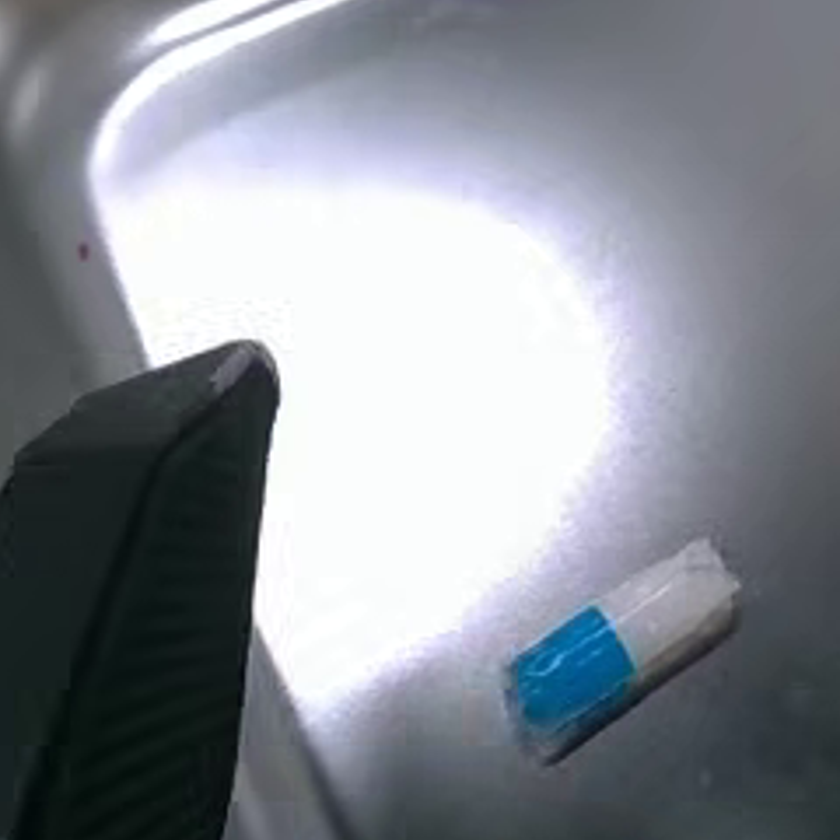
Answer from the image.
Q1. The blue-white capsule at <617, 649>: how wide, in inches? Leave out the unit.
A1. 0.4

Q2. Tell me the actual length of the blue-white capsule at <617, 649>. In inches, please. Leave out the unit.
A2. 1.0

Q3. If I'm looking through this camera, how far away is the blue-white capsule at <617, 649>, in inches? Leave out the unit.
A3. 5.2

